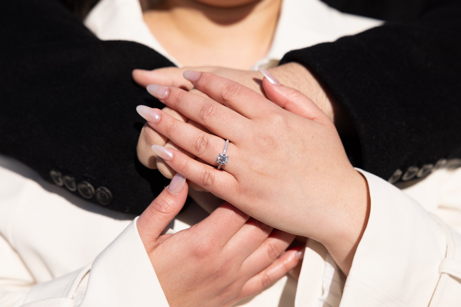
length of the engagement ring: 0.020 m
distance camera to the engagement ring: 0.330 m
